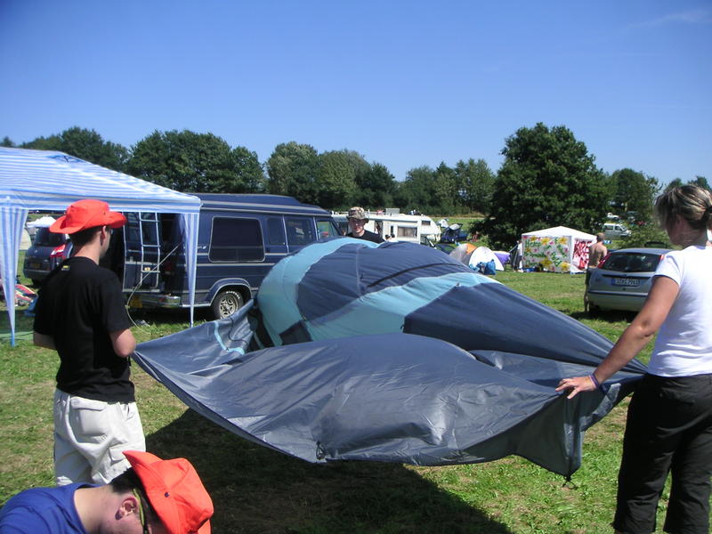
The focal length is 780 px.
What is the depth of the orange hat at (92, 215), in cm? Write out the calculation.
Edge pixels: (49, 228), (125, 217)
True size ≈ 35.6 cm
Apparent size = √((125 - 49)² + (228 - 217)²) = 77 px
Depth = focal length · true size / apparent size = 780 · 35.6 / 77 = 360.6 cm
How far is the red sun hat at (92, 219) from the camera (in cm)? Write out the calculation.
Edge pixels: (49, 228), (125, 217)
True size ≈ 35.6 cm
Apparent size = √((125 - 49)² + (228 - 217)²) = 77 px
Depth = focal length · true size / apparent size = 780 · 35.6 / 77 = 360.6 cm
